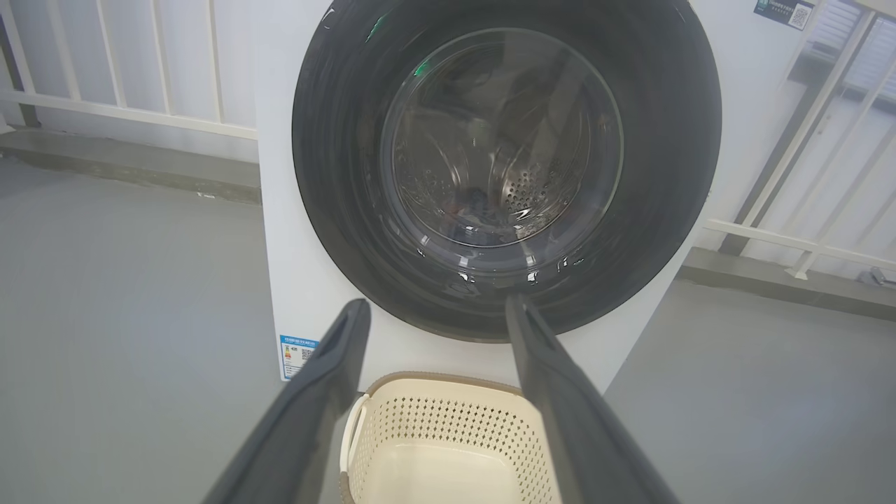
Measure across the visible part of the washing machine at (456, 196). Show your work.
Actual size ≈ 53.6 cm
Opposite edges: (262, 196), (709, 196)
Size in the image = 709 - 262 = 447 px
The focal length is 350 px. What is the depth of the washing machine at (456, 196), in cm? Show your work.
Depth = focal length × actual size / size in the image = 350 × 53.6 / 447 = 42.0 cm
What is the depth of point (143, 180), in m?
1.016
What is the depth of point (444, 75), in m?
0.401
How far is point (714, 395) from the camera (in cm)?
76.3
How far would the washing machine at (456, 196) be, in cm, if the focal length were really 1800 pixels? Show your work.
Depth = focal length × actual size / size in the image = 1800 × 53.6 / 447 = 215.8 cm
